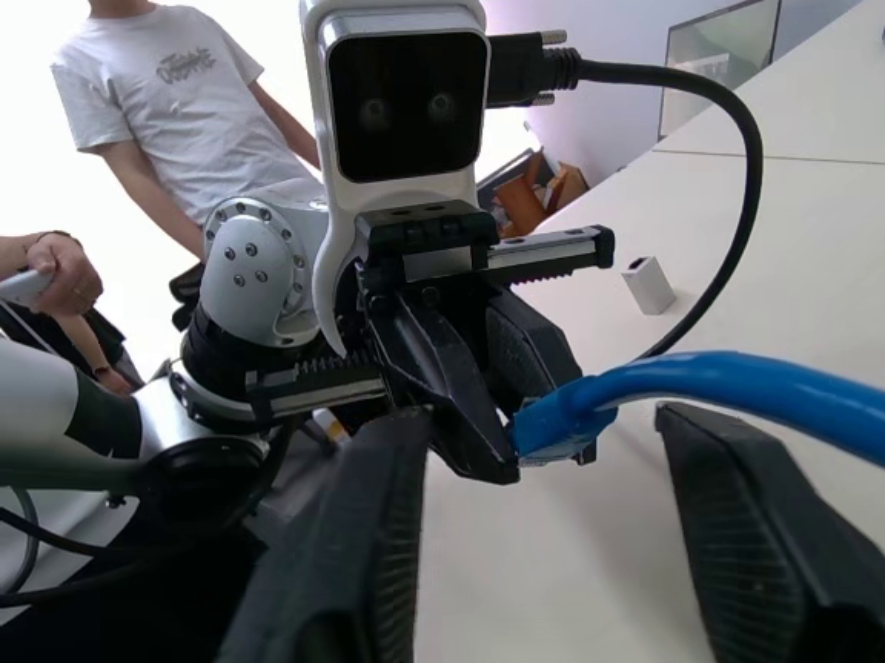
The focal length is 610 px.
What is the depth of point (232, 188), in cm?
108.0
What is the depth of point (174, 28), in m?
1.044
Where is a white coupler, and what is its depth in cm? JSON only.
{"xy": [647, 283], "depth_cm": 39.4}
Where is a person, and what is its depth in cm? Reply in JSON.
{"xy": [168, 109], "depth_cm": 103.6}
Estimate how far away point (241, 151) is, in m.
1.080
